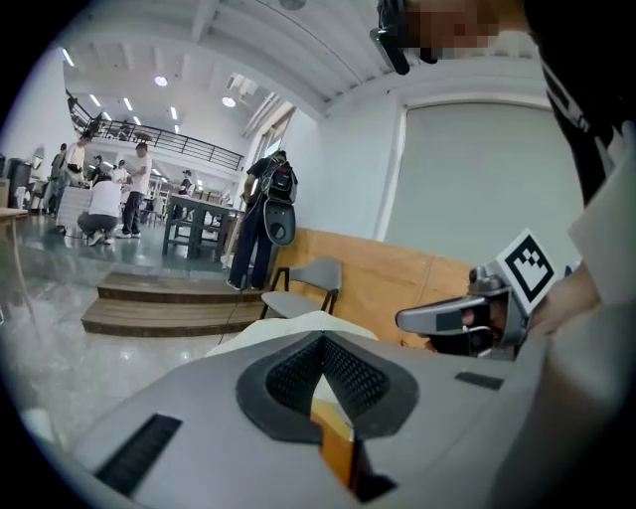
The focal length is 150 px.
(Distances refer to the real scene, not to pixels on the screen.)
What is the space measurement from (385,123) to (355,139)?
0.35m

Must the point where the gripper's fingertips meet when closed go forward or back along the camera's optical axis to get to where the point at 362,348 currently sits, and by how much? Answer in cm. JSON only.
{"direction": "back", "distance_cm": 3.2}

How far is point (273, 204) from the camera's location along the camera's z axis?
1392mm

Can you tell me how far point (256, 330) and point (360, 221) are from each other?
1.08 m

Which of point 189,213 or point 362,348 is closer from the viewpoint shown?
point 362,348

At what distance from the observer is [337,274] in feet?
3.73

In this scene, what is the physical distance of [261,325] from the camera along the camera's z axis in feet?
1.93

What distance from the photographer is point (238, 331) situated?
1.08 meters

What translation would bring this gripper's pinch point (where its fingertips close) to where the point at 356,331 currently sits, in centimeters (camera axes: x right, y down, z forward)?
(16.5, 31.0, 52.7)

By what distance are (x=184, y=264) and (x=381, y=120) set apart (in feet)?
8.71

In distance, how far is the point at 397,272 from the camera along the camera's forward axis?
3.025 feet

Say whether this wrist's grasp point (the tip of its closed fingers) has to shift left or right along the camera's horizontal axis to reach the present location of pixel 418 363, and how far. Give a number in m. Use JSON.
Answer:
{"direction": "right", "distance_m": 0.042}

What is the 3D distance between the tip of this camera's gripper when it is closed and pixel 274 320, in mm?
615

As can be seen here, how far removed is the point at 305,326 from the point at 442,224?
3.782 feet

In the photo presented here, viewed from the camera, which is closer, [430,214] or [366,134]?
[430,214]

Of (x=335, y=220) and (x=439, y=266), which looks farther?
(x=335, y=220)

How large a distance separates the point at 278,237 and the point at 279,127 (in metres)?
5.25

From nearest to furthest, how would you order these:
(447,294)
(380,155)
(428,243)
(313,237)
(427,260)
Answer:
1. (447,294)
2. (427,260)
3. (428,243)
4. (380,155)
5. (313,237)

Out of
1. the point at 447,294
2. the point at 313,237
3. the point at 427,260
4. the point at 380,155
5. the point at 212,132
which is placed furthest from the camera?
the point at 212,132

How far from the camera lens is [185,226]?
160.1 centimetres

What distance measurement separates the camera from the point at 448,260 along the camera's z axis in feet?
2.34

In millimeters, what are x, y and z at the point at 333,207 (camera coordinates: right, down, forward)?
(146, -462, 1460)

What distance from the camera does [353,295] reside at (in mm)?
1126

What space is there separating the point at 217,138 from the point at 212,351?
6879 millimetres

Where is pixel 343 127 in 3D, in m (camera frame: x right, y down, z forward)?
(0.301, -1.550, 1.516)

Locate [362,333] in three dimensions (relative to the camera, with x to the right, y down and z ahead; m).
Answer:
(0.201, 0.373, 0.631)

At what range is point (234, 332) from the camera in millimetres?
1058
